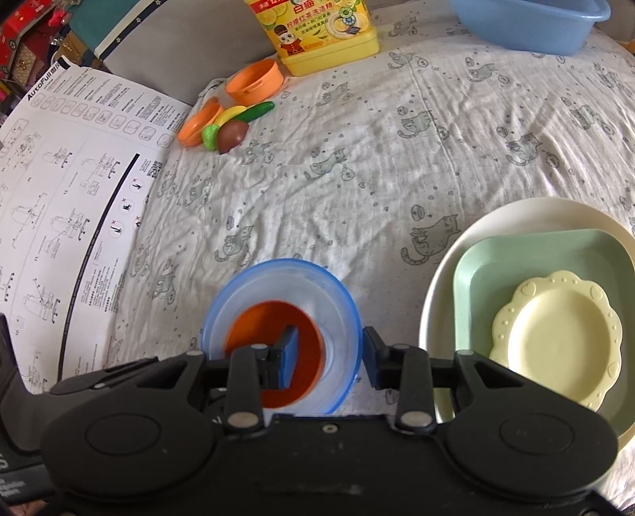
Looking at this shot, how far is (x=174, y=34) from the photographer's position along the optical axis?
42.2 cm

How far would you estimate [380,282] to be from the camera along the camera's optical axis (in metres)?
0.209

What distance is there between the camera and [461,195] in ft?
0.698

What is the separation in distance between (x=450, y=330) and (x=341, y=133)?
22.3cm

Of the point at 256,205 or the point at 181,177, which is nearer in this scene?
the point at 256,205

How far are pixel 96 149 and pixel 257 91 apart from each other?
37.1 cm

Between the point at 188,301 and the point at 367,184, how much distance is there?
0.212m

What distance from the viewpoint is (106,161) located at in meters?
0.434

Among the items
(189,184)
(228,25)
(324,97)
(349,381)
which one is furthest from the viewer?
(228,25)

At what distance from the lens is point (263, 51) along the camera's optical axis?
1.551 feet

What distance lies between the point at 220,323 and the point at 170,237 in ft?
0.785

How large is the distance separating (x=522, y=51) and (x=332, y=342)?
16.07 inches

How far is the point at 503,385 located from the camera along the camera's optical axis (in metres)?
0.069

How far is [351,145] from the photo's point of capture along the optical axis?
0.908 feet

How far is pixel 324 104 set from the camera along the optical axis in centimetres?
32.7

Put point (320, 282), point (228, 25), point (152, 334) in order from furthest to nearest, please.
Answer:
point (228, 25)
point (152, 334)
point (320, 282)

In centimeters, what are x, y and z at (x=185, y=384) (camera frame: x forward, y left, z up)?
(6.8, 3.9, -3.3)

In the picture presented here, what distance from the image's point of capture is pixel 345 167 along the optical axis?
0.875ft

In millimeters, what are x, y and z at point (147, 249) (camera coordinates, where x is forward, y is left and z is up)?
(360, 255, 18)

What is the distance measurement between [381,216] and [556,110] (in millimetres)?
223

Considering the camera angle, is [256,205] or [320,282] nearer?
[320,282]

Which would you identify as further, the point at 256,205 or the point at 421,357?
the point at 256,205

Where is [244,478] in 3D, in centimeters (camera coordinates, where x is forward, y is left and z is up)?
(4.0, 1.5, -3.7)
